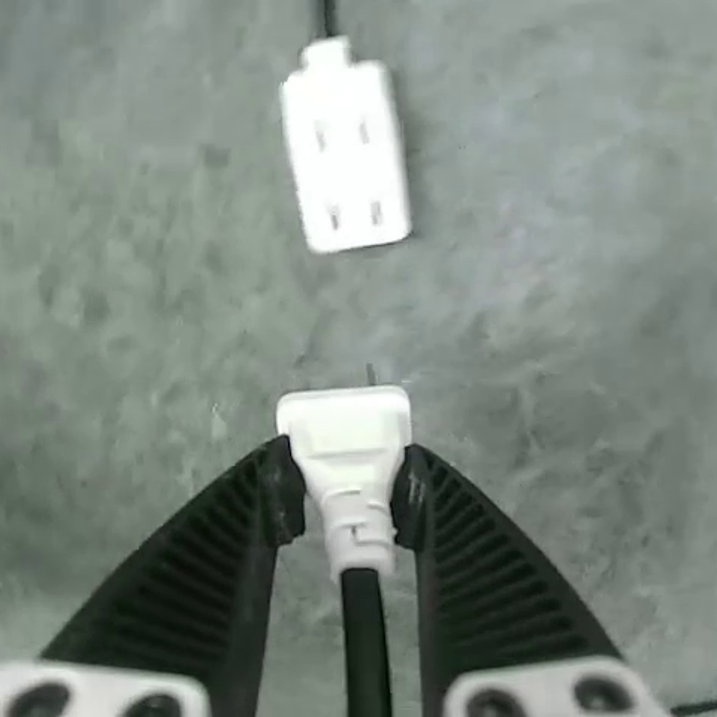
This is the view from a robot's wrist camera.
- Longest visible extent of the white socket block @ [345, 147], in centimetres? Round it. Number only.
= 6
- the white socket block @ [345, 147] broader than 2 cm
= yes
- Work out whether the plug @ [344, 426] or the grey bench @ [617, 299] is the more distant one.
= grey bench
